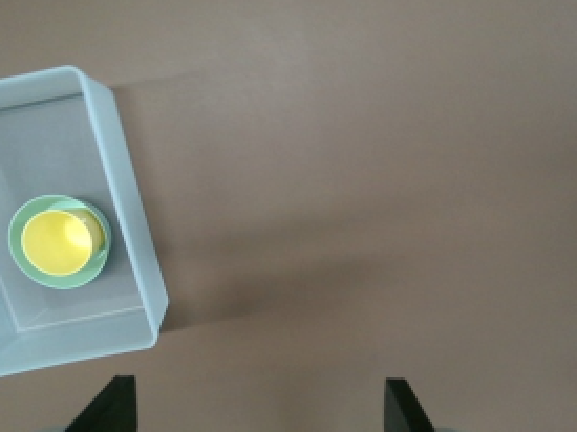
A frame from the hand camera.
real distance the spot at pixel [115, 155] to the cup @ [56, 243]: 130 mm
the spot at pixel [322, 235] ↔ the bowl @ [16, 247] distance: 387 mm
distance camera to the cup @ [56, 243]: 499 mm
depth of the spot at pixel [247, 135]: 545 mm
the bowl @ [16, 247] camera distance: 514 mm
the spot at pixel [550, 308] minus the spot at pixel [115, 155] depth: 128 mm
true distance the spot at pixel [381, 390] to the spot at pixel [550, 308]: 278 mm
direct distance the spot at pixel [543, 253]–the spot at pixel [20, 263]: 702 mm
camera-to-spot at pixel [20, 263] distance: 517 mm
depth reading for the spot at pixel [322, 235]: 575 mm
